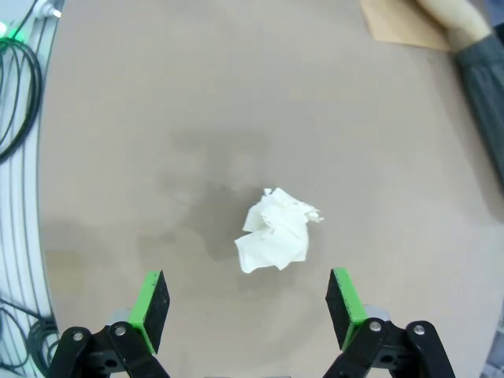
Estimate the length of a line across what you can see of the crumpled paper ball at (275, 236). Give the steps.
Real size ≈ 5.7 cm
Opposite edges: (262, 267), (293, 197)
Size in the image = √((293 - 262)² + (267 - 197)²) = 77 px
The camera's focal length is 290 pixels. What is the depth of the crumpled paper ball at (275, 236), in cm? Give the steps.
Distance = focal length · real size / size in the image = 290 · 5.7 / 77 = 21.5 cm
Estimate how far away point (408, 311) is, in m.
0.265
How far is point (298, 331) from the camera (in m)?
0.248
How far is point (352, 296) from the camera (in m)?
0.106
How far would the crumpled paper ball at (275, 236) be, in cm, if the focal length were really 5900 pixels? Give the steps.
Distance = focal length · real size / size in the image = 5900 · 5.7 / 77 = 436.8 cm
